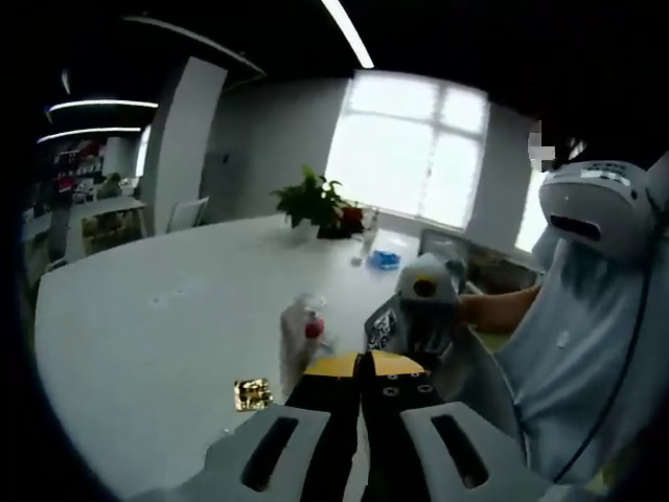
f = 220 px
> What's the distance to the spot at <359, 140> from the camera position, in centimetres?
Roughly 226.8 centimetres.
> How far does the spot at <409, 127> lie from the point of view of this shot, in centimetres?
Approximately 211.8 centimetres.
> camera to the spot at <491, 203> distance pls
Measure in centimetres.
Somewhere near 207.0 centimetres.
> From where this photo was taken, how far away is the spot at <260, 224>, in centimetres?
Looks like 131.4 centimetres.
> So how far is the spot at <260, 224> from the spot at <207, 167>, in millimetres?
~2367 millimetres
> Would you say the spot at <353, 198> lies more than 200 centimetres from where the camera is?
Yes.
